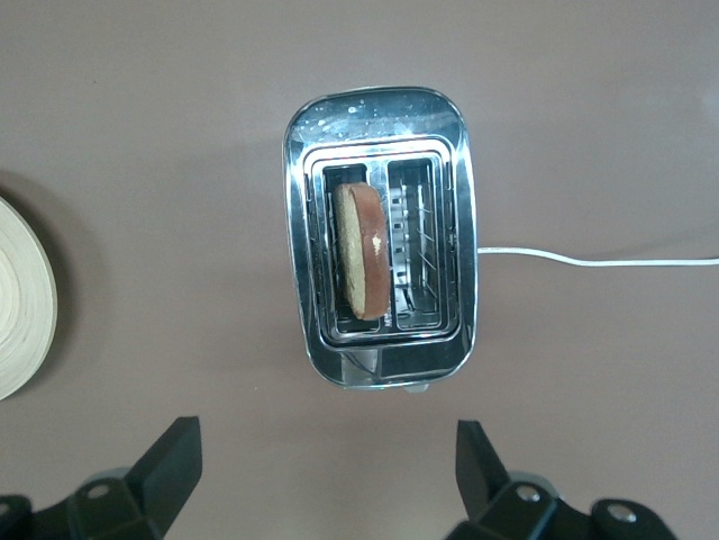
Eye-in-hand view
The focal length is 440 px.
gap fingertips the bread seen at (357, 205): 0.18m
